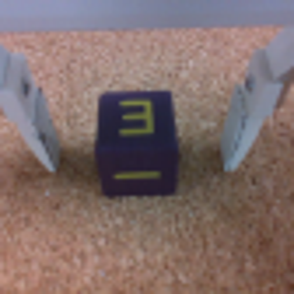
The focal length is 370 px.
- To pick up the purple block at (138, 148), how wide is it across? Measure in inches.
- approx. 1.3 in
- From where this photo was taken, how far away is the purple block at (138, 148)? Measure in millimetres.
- approx. 151 mm
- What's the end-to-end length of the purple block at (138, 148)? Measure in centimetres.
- approx. 4.6 cm
